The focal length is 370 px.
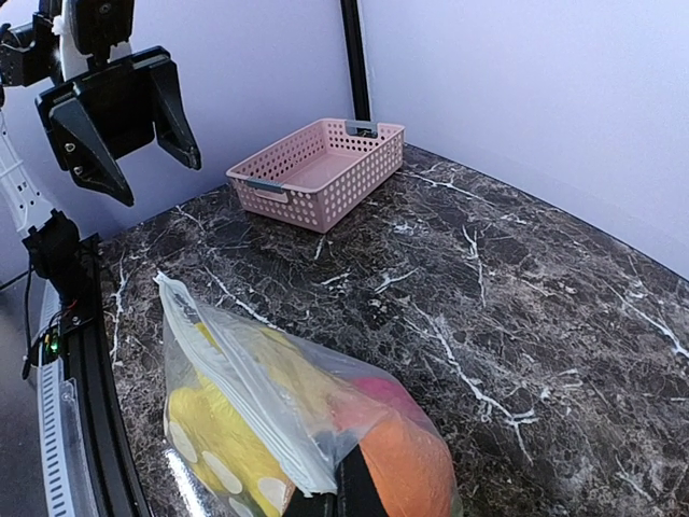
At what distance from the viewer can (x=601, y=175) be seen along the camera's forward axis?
1.565 ft

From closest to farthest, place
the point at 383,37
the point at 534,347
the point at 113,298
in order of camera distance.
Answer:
the point at 534,347
the point at 113,298
the point at 383,37

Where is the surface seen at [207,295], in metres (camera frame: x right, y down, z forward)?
(-0.177, 0.050, 0.491)

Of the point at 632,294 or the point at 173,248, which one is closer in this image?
the point at 632,294

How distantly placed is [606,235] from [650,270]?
97mm

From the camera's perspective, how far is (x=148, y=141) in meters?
0.24

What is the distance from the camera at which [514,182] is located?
64.2 centimetres

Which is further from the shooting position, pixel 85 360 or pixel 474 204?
pixel 474 204

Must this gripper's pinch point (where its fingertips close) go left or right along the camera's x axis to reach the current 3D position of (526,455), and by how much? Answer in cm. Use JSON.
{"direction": "right", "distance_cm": 17.1}

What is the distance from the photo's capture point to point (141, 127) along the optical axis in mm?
233

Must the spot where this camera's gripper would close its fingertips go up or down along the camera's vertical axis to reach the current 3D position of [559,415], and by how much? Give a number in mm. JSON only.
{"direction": "down", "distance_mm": 98}

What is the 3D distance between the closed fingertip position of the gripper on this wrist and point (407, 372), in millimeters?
285

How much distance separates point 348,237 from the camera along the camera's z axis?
557mm

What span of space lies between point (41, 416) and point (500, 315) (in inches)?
23.20

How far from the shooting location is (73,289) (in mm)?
493

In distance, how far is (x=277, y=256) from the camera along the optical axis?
1.772ft

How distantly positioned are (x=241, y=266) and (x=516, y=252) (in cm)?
39.8

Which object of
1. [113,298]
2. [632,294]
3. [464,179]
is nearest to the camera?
[632,294]

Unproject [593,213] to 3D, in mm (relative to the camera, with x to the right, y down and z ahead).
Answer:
(439, -77, 516)

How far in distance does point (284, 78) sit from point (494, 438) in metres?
0.81

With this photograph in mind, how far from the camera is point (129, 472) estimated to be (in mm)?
292

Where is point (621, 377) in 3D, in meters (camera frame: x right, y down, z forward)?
(0.308, 0.126, 0.299)

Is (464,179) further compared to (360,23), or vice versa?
(360,23)

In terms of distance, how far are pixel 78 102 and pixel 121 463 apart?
0.34m

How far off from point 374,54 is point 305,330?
2.317ft

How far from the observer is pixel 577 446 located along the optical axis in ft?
0.85

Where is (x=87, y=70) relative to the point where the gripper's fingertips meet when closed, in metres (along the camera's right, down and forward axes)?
(-0.169, -0.181, 0.097)
